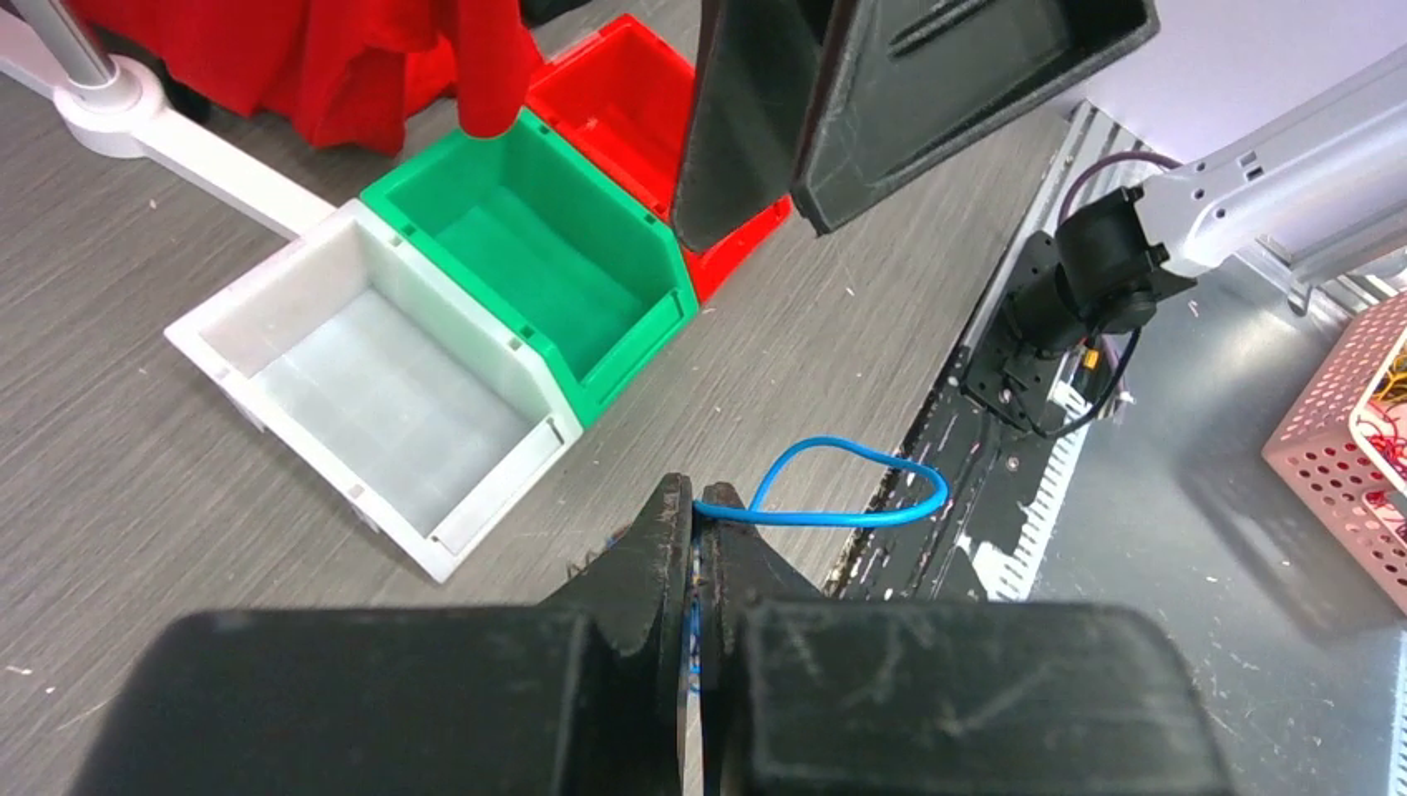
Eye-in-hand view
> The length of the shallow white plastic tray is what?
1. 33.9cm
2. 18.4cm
2.
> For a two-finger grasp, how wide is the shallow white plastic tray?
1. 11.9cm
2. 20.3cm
1.
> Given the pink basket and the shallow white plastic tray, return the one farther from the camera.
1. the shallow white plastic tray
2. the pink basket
2.
